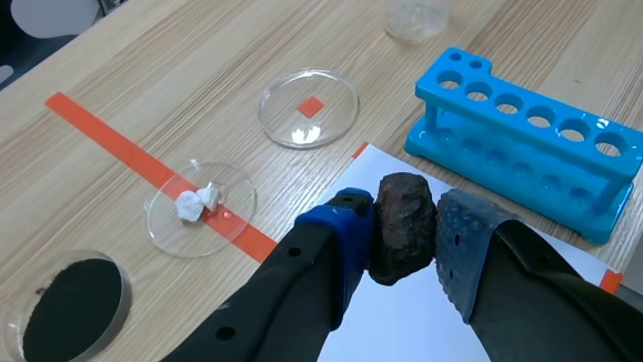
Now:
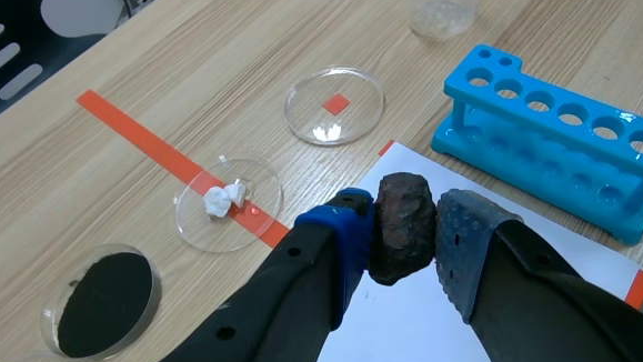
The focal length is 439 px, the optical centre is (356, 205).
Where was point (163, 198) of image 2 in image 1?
[134, 202]
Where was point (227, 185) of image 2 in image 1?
[199, 189]
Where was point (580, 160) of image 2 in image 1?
[550, 162]
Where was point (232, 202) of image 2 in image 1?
[205, 206]
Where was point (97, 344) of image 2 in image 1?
[64, 353]
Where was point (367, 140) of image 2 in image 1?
[340, 143]
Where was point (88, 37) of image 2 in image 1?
[60, 38]
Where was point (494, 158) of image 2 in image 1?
[466, 160]
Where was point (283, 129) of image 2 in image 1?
[257, 132]
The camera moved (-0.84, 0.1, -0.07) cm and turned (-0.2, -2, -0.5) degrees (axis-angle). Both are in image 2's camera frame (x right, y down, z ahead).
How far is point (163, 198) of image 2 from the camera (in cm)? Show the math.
Same point in image 1: (134, 202)
Lens distortion: small
With the camera's turn undone = (134, 202) rotated by (0.2, 2, 0.5) degrees = (153, 199)
Disparity in x = 153 - 163 = -10 px
Pixels from centre = 153 - 356 = -203 px
Depth = (focal length * move right - pixels from centre * move ahead) / disparity = (439 * (-0.84) - (-203) * (-0.07)) / (-10) = (-368.76 - 14.21) / (-10) = -382.97 / (-10) = 38.3 cm
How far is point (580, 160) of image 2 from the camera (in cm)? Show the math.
Same point in image 1: (550, 162)
Lens distortion: small
With the camera's turn undone = (550, 162) rotated by (0.2, 2, 0.5) degrees = (569, 162)
Disparity in x = 569 - 580 = -11 px
Pixels from centre = 569 - 356 = 213 px
Depth = (focal length * move right - pixels from centre * move ahead) / disparity = (439 * (-0.84) - 213 * (-0.07)) / (-11) = (-368.76 - (-14.91)) / (-11) = -353.85 / (-11) = 32.2 cm
